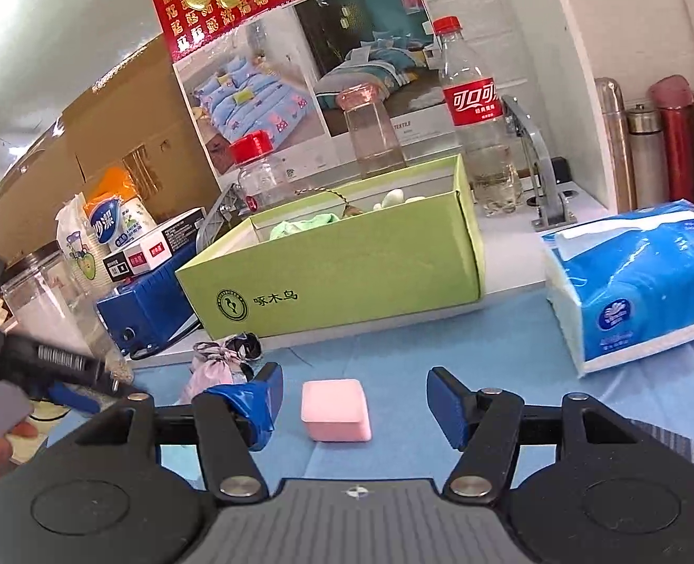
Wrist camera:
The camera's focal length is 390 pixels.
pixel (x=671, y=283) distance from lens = 15.9 centimeters
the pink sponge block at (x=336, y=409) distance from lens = 23.1 centimeters
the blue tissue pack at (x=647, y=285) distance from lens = 16.4 centimeters
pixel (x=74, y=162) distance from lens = 66.3 centimeters
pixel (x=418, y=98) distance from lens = 51.2 centimeters
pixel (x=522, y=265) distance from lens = 32.0 centimeters
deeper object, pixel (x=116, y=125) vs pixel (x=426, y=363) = Pixel (x=116, y=125)
